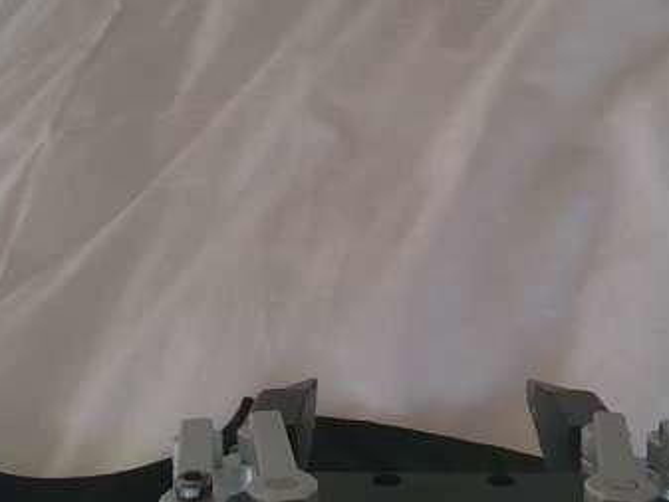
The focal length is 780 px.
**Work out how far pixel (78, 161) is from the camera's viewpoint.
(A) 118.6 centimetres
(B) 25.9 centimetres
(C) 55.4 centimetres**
C

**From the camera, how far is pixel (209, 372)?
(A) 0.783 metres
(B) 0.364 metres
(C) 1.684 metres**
B

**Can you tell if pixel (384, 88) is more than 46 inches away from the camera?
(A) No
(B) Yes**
A

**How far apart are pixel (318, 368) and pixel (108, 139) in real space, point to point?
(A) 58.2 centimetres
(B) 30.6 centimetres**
B

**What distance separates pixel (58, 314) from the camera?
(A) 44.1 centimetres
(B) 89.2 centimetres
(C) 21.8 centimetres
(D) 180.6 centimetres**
A

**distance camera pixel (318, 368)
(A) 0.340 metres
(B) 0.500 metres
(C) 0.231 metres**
A

